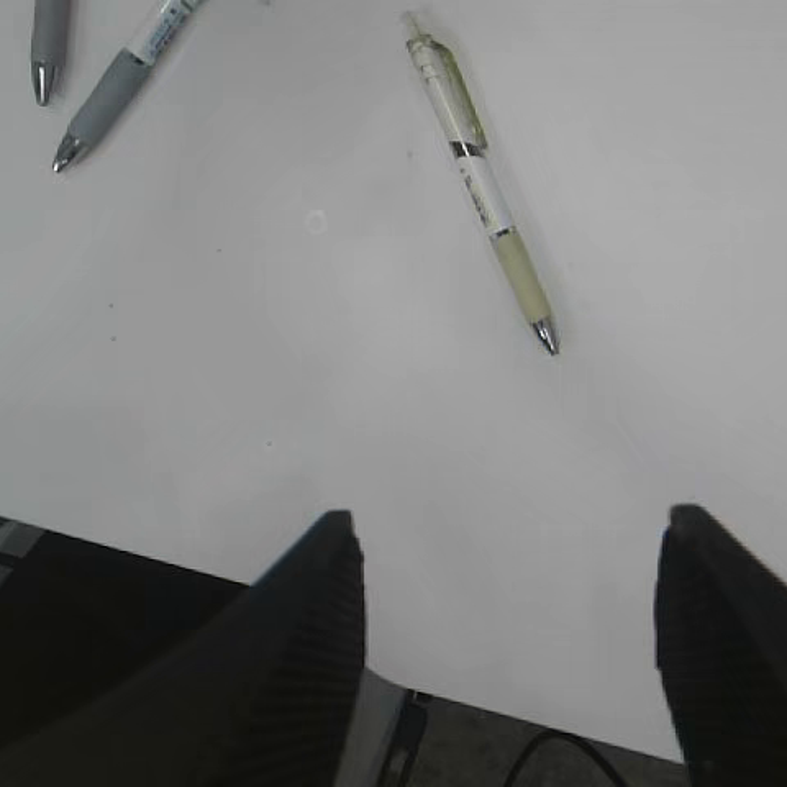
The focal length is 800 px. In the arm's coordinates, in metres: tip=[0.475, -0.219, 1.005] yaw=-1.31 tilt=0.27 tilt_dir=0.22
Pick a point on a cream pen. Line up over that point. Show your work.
Cream pen: at (481, 187)
Going straight down, the gripper lands at: (490, 341)
Offset right in the image ≈ -0.004 m
Offset up in the image ≈ 0.063 m
Image right, in the arm's axes = (cos(yaw), sin(yaw)) = (cos(-1.31), sin(-1.31)) = (0.258, -0.966)
Image up, in the arm's axes = (-sin(yaw), cos(yaw)) = (0.966, 0.258)
Move = offset right × image right + offset up × image up = -0.004 × (0.258, -0.966) + 0.063 × (0.966, 0.258) = (0.060, 0.020) m
New position = tip + move = (0.475, -0.219) + (0.060, 0.020) = (0.535, -0.199) m
Length of the move = √(0.060² + 0.020²) = 0.063 m
Lined up already (within 0.02 m)? 0.063 ≥ 0.02, so no
